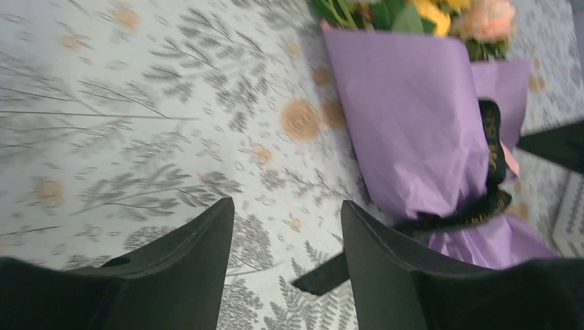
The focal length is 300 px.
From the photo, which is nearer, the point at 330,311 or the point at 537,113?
the point at 330,311

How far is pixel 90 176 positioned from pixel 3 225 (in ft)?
0.161

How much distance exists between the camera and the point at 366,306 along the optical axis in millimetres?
102

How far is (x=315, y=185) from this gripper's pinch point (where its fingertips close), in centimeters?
12.5

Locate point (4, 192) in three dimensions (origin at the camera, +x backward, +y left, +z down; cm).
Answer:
(-16.9, 16.7, 1.4)

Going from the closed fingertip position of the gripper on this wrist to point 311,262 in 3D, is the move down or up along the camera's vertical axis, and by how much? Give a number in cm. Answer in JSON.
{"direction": "down", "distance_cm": 6.5}

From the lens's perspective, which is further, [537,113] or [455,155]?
[537,113]

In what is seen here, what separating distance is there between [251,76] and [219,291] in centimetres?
18.8

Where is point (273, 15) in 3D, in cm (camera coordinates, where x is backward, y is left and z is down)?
(-27.4, 1.8, -14.2)

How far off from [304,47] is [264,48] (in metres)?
0.043

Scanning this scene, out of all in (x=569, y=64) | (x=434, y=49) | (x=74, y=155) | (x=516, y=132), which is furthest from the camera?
(x=569, y=64)

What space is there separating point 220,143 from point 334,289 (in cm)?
16.4

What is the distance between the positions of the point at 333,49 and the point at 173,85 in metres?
0.138

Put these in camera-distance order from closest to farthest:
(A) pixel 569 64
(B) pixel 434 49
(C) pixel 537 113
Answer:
(B) pixel 434 49 → (C) pixel 537 113 → (A) pixel 569 64

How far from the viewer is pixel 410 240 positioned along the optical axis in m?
0.095

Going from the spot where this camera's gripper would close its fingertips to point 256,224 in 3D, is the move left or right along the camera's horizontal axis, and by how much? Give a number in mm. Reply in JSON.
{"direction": "left", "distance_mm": 28}

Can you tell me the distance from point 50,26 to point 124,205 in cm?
12.5

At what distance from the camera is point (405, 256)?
0.259ft

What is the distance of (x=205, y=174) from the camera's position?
8.87 inches

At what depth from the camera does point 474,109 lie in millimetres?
232

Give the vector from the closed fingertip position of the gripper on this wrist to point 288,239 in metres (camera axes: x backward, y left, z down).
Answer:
(-0.102, 0.002, 0.042)

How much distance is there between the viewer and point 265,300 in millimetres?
235

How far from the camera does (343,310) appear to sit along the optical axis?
0.269 m

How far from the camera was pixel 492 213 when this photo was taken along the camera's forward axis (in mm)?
249

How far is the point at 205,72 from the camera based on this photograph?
9.27 inches

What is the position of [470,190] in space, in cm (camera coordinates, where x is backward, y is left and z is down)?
(-25.2, -15.1, 1.9)
